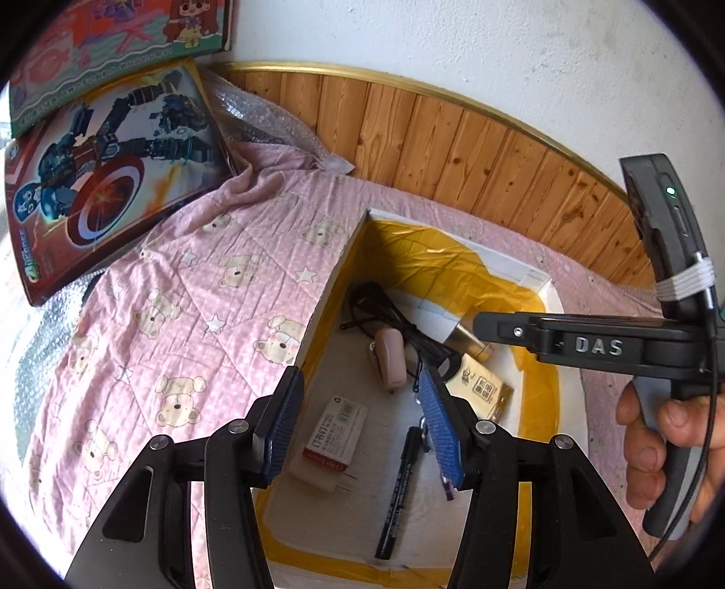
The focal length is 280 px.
Q: Is the point at <254, 395> at less than 60cm from the camera? Write 1 for yes and 0 for no.
A: 1
Q: Distance of the point at <359, 223> from camera < 57cm? Write 1 for yes and 0 for no.
A: 1
Q: which of the point at <263, 240> and the point at <499, 350> does the camera see from farther away
A: the point at <263, 240>
Q: what is distance of the point at <254, 113> to the camera
Measure in cm.
A: 41.9cm
